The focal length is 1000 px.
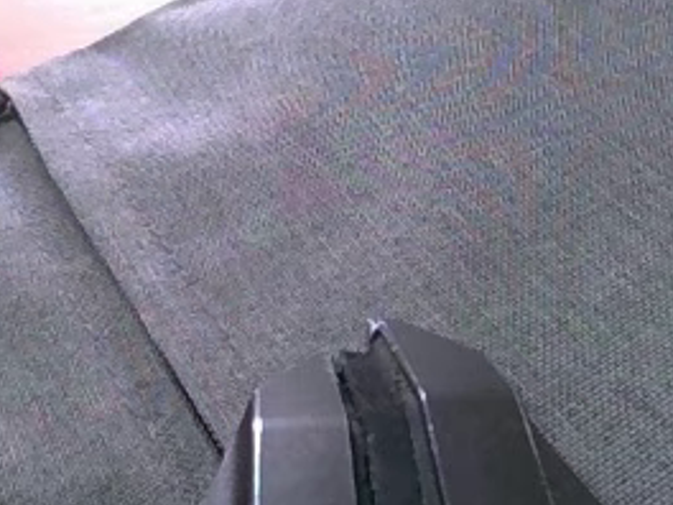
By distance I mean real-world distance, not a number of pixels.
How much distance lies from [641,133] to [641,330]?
3.6 centimetres

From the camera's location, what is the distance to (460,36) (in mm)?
164

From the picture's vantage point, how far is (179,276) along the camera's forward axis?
5.40 inches

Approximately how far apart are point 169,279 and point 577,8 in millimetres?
79

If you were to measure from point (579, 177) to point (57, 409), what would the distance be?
0.245 feet

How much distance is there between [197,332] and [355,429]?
0.195 ft

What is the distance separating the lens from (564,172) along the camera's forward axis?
0.447 ft

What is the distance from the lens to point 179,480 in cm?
11.5

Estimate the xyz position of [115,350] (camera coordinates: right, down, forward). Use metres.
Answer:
(-0.029, 0.013, 0.132)

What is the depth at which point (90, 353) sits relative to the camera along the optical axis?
0.133 m

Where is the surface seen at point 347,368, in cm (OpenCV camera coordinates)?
(0.1, 1.0, 8.5)

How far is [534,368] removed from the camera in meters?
0.113

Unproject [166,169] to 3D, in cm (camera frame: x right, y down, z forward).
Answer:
(-2.6, -1.3, 15.5)

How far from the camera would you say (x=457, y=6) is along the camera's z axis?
0.560 feet

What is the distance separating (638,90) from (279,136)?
0.052 meters

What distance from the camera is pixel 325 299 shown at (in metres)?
0.127

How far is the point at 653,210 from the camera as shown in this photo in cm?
12.8

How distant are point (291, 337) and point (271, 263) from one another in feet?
0.048
